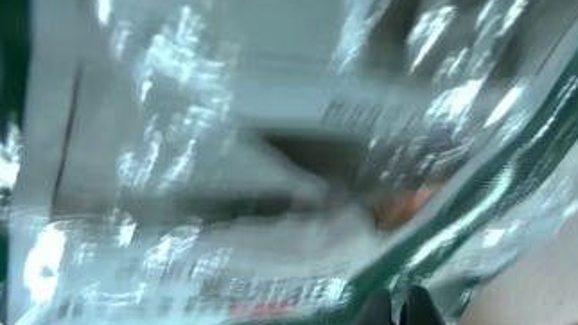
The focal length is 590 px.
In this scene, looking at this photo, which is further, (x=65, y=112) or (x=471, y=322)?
(x=471, y=322)

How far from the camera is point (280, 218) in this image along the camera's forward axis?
0.116 m

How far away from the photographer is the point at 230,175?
100mm

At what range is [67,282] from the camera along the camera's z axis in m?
0.115

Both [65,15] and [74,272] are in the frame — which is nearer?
[65,15]

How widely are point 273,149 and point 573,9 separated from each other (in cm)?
5.4

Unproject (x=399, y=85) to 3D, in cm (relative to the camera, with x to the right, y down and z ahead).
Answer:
(1.8, -1.2, 9.1)

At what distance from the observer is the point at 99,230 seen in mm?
104

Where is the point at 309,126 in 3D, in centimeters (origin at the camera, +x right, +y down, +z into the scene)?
(0.4, -0.6, 9.4)

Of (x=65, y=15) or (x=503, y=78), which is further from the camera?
(x=503, y=78)

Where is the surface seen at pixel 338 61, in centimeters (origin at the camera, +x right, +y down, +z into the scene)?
(0.7, -1.4, 8.4)

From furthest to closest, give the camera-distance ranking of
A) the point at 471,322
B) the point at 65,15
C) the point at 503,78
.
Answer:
the point at 471,322 > the point at 503,78 > the point at 65,15

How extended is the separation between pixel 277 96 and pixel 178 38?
18mm

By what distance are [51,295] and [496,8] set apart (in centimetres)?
9.3

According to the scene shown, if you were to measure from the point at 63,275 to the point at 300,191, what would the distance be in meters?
0.043

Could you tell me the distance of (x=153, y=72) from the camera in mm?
78

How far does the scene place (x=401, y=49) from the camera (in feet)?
0.278

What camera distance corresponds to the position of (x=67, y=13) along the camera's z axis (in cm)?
6.8

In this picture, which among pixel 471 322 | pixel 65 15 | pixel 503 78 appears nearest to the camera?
pixel 65 15

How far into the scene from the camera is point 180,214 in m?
0.106

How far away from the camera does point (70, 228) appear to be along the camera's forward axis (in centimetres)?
10.2

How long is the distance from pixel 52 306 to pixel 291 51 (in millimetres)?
73

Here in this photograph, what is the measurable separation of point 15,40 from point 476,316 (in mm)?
210
